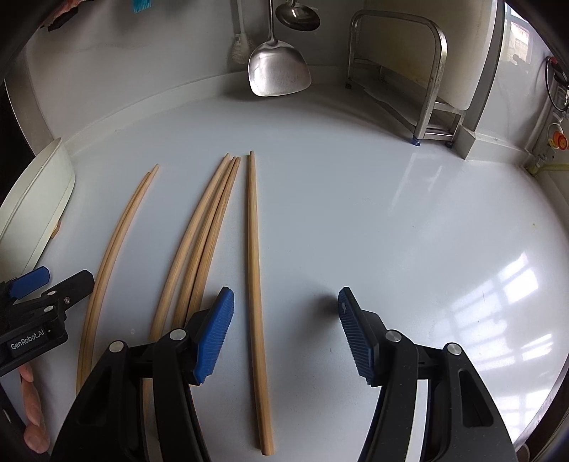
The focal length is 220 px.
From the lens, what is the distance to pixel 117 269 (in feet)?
0.450

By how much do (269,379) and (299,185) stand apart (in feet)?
0.470

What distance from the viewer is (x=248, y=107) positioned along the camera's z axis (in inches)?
10.72

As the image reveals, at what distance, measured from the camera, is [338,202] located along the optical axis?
0.165 meters

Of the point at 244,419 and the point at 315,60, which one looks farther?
the point at 315,60

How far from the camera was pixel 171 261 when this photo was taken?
14.1 cm

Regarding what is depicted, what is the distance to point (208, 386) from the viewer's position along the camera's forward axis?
9.7 cm

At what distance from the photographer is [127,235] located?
0.509ft

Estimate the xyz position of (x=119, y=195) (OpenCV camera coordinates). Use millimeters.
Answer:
(-183, -51, 185)

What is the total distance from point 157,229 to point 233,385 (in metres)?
0.130

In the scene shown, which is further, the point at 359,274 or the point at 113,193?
the point at 113,193

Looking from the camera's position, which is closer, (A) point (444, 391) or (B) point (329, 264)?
(A) point (444, 391)

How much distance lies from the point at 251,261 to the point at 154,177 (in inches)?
6.09

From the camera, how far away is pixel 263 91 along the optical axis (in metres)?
0.269

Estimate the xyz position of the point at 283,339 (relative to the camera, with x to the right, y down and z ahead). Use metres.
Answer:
(-0.001, 0.054, 0.113)

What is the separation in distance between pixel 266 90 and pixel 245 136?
0.118 meters

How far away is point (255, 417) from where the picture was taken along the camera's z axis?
0.289 feet

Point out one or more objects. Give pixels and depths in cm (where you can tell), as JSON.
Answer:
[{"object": "glossy white countertop", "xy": [355, 198], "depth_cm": 16.7}, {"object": "steel rack", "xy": [426, 71]}, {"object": "single straight chopstick", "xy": [256, 269], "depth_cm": 13.4}, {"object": "steel spatula", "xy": [277, 71], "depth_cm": 25.0}, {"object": "steel ladle", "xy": [297, 15]}]
